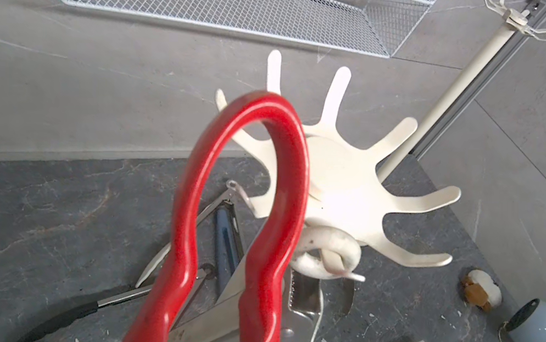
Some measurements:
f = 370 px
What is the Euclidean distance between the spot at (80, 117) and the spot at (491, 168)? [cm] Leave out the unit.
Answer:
85.8
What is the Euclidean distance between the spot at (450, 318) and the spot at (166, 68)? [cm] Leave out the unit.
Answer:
63.7
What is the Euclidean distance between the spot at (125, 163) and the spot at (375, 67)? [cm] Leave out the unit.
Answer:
49.4
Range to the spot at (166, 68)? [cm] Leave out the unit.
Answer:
56.2
